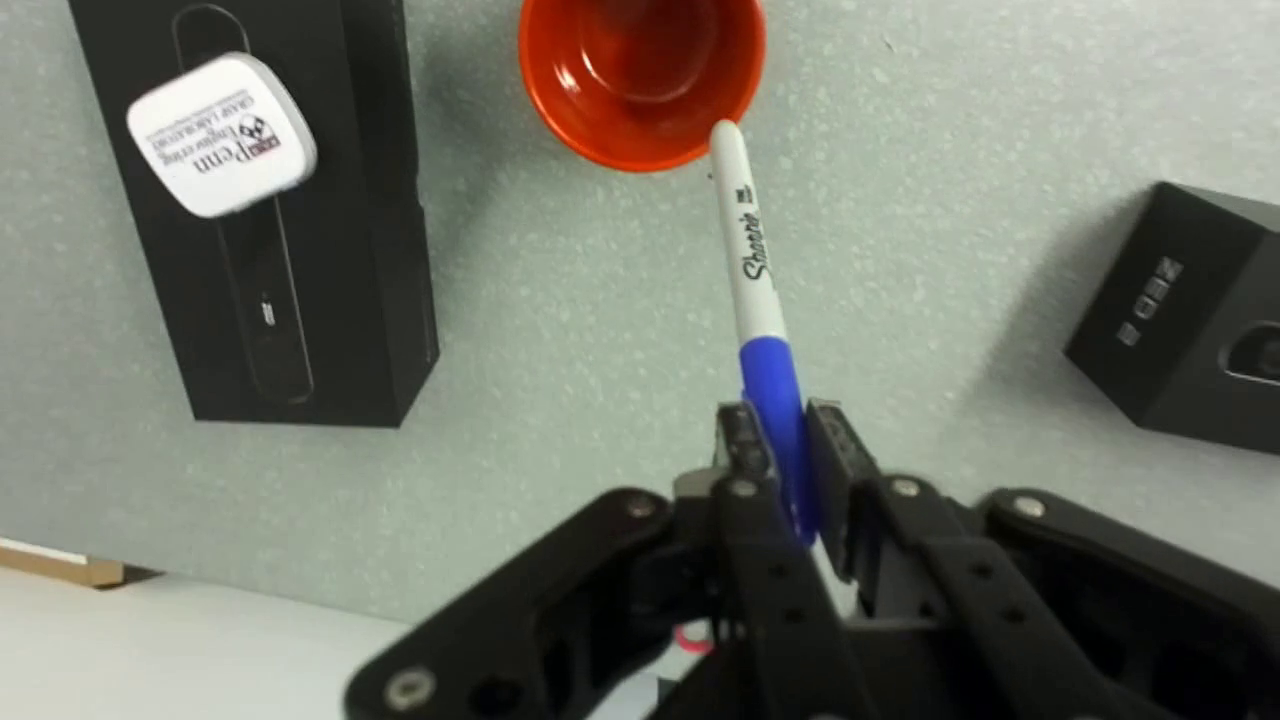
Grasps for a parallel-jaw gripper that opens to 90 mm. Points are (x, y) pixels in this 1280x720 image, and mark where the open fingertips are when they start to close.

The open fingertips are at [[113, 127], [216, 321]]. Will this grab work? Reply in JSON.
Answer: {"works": false, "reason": "misses"}

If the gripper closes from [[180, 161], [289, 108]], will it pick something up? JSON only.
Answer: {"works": false, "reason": "too_narrow"}

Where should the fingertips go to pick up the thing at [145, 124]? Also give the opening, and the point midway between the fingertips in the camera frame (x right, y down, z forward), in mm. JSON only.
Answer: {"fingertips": [[149, 174], [322, 94]], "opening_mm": 82, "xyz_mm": [-161, -89, 289]}

